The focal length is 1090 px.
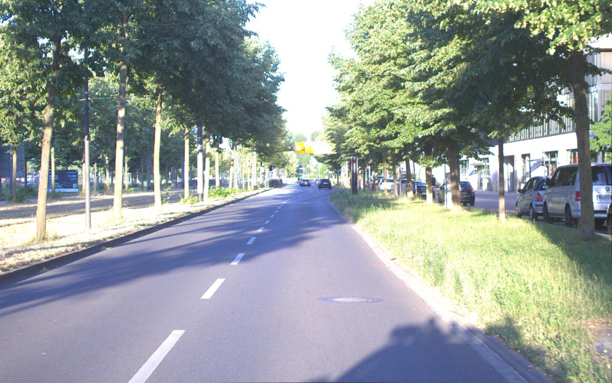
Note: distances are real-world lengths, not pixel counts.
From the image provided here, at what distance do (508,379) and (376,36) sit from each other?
37.3 m

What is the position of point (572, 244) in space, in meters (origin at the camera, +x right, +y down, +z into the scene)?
(5.85, 1.23, 23.78)

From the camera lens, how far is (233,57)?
3367 centimetres

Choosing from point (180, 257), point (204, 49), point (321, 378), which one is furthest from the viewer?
point (204, 49)

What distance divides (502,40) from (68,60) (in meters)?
10.4

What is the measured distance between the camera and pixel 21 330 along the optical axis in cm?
1105

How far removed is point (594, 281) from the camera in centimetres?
1606

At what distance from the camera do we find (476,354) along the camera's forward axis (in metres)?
9.70

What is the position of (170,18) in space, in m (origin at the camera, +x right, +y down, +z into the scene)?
(-4.39, -5.51, 35.80)

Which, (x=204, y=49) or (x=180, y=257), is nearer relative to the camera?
(x=180, y=257)

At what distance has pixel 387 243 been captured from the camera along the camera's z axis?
26.3 meters

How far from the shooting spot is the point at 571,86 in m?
24.5

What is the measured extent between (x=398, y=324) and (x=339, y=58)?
102 ft

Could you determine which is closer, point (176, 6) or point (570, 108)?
point (570, 108)

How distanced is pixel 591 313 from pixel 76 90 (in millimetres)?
16833

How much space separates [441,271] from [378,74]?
2722cm

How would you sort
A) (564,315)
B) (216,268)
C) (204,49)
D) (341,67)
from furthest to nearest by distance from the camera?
1. (341,67)
2. (204,49)
3. (216,268)
4. (564,315)

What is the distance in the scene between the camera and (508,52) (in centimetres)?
2335

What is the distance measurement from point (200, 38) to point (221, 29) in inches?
63.5

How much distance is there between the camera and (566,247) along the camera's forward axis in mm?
22398

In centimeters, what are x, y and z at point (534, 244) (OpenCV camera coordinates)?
(510, 124, 2415)

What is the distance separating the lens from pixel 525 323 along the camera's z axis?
1090cm

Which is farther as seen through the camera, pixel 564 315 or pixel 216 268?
pixel 216 268
